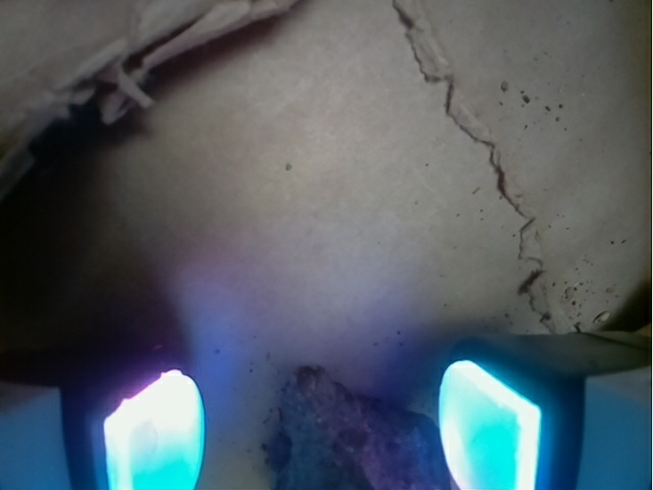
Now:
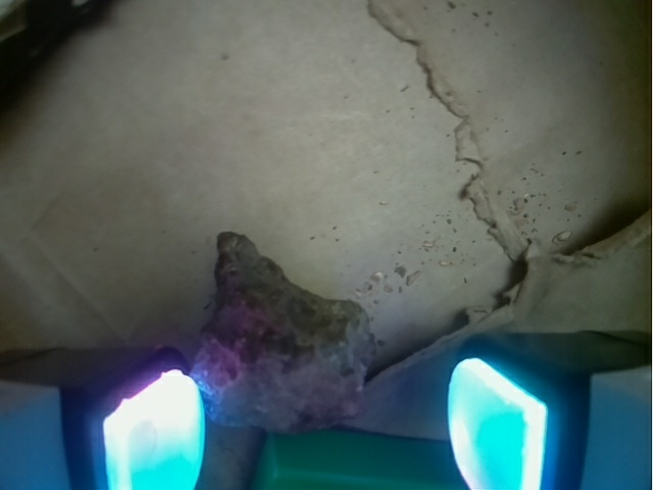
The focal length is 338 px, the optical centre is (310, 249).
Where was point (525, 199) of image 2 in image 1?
[575, 288]
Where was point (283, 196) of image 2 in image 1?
[347, 307]
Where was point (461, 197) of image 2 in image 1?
[520, 292]
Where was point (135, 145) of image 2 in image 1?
[185, 265]
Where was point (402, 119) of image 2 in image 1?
[470, 222]
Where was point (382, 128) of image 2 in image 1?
[450, 232]
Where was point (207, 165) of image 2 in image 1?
[267, 282]
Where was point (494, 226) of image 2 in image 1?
[547, 317]
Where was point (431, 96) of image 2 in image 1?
[500, 197]
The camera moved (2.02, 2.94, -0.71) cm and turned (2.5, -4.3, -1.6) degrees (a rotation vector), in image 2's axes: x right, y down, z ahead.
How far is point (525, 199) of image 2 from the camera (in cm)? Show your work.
In image 1: (575, 288)
Lens distortion: too large to triangulate
Estimated depth ~ 8.7 cm
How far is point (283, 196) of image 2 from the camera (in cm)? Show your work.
In image 1: (347, 307)
Lens distortion: small
Corrected for the turn = (347, 307) rotated by (-2.5, 4.3, 1.6) degrees = (371, 324)
Parallax in y = 324 - 196 = 128 px
Pixels from centre = 324 - 249 = 75 px
Depth = (focal length * move down - pixels from centre * move ahead) / parallax = (338 * 2.94 - 75 * (-0.71)) / 128 = (993.72 - (-53.25)) / 128 = 1046.97 / 128 = 8.2 cm
